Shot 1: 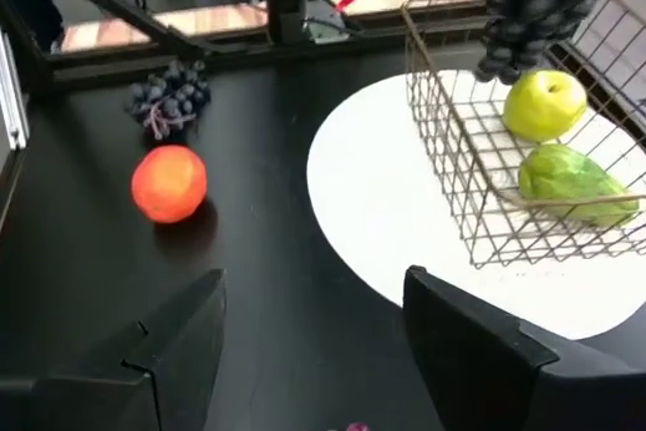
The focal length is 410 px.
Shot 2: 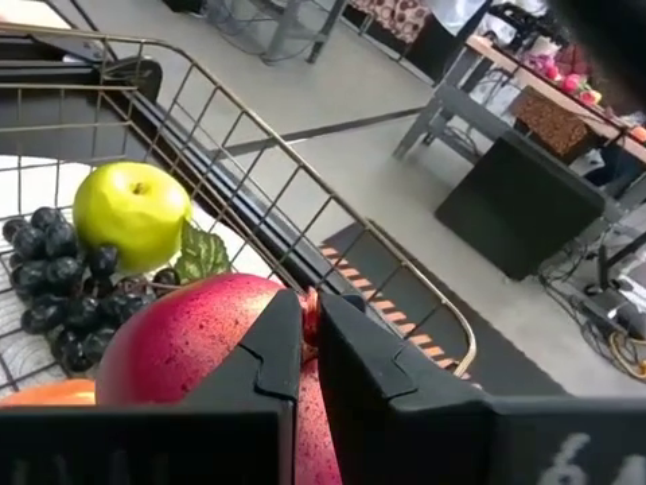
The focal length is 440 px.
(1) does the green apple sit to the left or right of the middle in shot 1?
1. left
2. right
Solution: 2. right
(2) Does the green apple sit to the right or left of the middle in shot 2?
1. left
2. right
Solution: 1. left
